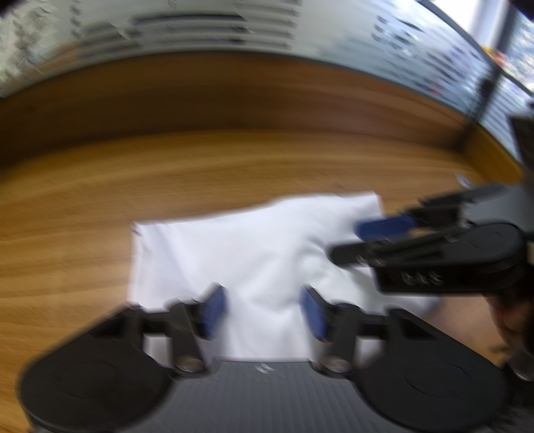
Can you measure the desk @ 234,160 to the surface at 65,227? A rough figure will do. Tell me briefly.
~25 cm
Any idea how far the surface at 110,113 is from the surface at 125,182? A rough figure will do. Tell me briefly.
My estimate is 14 cm.
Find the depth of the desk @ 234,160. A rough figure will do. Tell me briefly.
35 cm from the camera.
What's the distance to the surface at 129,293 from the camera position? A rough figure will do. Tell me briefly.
The camera is 20 cm from the surface at 129,293.
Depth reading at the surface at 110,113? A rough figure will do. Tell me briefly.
31 cm.
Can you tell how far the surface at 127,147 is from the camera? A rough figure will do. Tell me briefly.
Around 33 cm.
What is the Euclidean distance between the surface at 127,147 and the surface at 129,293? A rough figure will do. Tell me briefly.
Around 24 cm.
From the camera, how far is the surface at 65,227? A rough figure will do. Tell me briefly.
23 cm from the camera.
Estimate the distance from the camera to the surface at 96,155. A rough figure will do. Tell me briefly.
31 cm.
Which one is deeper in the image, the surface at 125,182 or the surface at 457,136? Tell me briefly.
That would be the surface at 457,136.
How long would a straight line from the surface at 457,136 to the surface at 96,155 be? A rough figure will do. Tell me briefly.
Looks like 84 cm.
